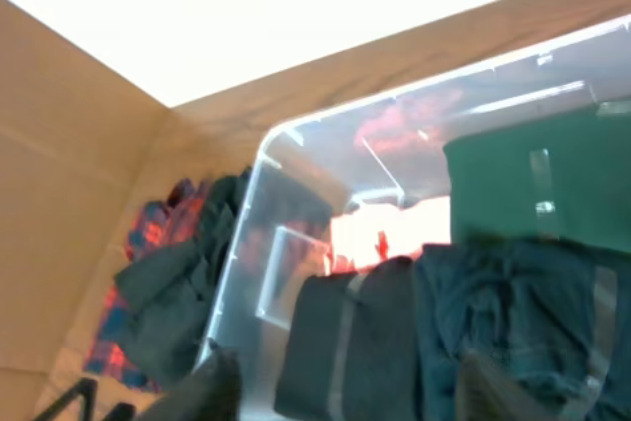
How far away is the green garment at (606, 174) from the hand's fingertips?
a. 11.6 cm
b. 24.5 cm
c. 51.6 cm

b. 24.5 cm

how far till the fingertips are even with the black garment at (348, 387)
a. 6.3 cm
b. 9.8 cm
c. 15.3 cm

c. 15.3 cm

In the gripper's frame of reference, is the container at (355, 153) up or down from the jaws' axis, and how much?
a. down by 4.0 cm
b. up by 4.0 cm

a. down by 4.0 cm

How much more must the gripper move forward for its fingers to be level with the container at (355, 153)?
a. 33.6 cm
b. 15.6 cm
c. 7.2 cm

a. 33.6 cm

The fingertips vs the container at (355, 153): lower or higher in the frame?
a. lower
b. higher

a. lower

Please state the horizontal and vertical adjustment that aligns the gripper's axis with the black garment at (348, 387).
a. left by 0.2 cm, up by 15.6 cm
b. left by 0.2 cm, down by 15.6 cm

b. left by 0.2 cm, down by 15.6 cm

